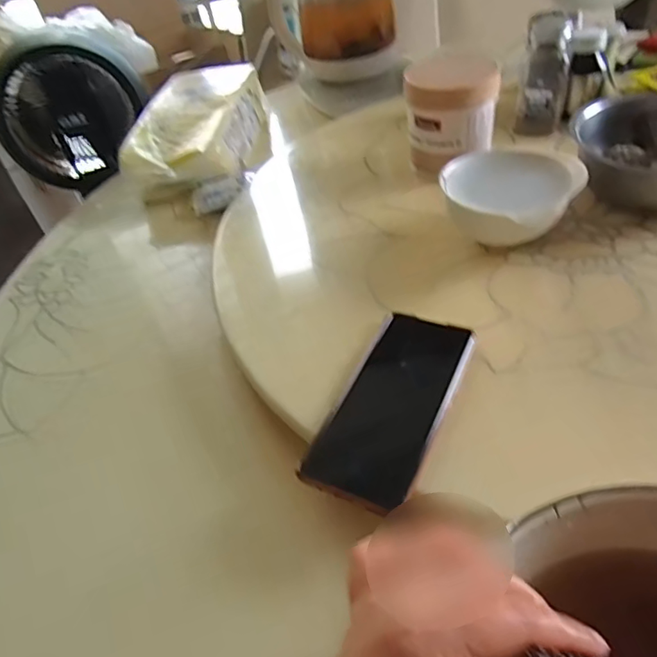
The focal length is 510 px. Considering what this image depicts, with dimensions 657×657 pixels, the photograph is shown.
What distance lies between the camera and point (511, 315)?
0.42 meters

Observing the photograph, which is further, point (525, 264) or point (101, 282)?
point (101, 282)

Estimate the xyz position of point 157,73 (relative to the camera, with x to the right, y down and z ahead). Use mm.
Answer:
(-418, -623, 1253)

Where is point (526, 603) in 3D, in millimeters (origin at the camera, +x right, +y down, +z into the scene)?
(74, 102, 191)

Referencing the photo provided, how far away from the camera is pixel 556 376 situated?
0.37 metres

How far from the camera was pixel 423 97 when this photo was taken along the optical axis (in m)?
0.52

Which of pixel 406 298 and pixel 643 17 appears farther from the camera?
pixel 643 17

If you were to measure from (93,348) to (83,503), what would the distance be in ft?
0.54

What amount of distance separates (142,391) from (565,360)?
14.29 inches

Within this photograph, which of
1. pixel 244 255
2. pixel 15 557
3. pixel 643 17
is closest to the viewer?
pixel 15 557

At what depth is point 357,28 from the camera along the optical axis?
0.77 m

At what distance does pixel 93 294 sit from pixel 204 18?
1.31m

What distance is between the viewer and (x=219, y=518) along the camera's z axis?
16.18 inches

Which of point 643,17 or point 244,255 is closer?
point 244,255

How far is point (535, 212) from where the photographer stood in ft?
1.41

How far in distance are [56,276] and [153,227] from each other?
128 mm

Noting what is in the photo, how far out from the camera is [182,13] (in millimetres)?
1495

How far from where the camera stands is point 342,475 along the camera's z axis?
0.33m

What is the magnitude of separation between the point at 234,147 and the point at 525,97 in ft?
1.18

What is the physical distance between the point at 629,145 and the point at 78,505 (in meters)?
0.61

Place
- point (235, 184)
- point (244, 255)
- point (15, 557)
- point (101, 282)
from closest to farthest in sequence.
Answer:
point (15, 557) < point (244, 255) < point (101, 282) < point (235, 184)

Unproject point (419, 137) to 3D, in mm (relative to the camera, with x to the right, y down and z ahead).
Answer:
(97, -203, 546)

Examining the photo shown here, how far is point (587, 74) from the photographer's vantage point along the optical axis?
593 millimetres
